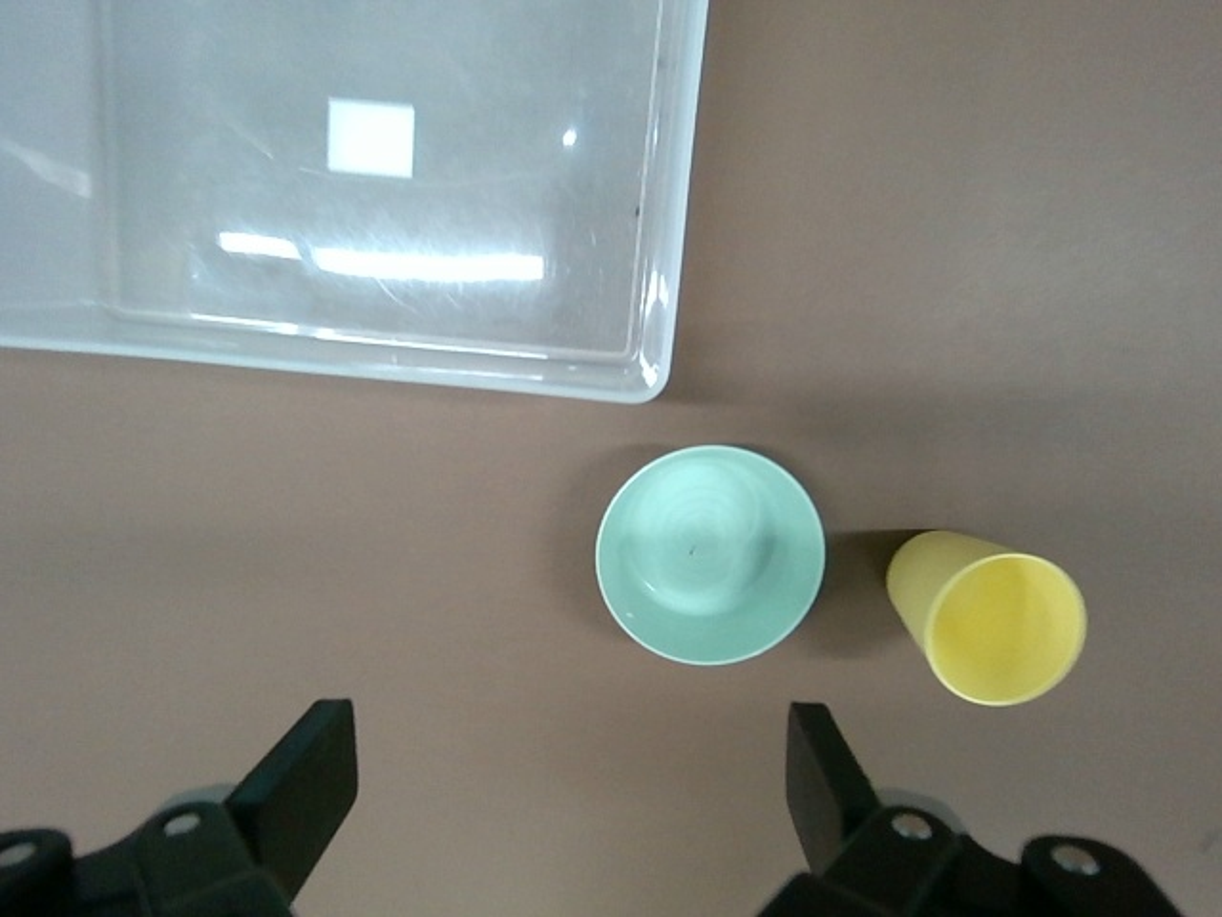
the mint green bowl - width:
0.122 metres
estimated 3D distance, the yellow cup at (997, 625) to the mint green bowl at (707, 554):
0.163 metres
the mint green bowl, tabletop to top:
0.037 metres
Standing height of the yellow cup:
0.083 metres
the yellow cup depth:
0.404 metres
